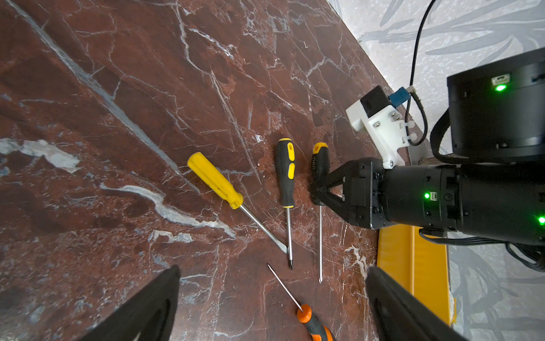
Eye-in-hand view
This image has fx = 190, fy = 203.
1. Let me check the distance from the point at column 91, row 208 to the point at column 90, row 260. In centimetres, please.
3.6 centimetres
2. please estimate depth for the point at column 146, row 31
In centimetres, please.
19.0 centimetres
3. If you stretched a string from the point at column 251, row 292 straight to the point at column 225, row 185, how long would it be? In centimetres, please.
11.6 centimetres
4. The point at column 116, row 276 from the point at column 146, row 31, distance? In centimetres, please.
21.0 centimetres
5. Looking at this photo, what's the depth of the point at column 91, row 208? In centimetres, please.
14.7 centimetres
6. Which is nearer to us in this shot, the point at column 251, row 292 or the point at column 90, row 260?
The point at column 90, row 260
